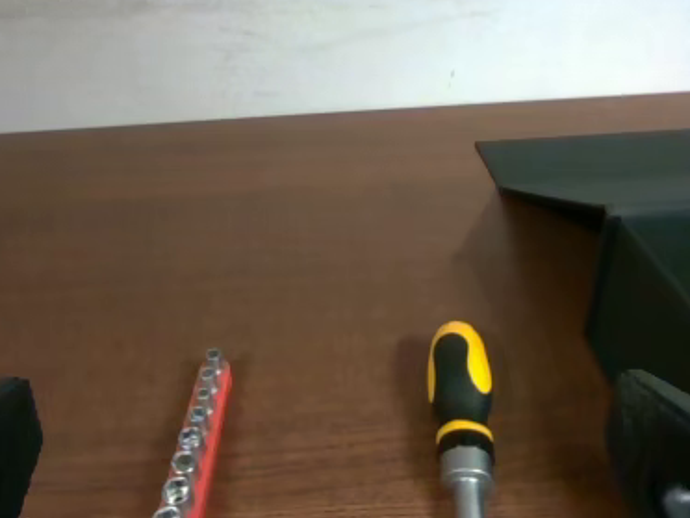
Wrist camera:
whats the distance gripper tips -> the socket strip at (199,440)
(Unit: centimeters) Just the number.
19.5
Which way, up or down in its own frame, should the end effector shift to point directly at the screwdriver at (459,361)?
down
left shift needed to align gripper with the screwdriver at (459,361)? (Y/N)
N
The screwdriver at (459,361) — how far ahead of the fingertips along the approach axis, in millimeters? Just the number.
153
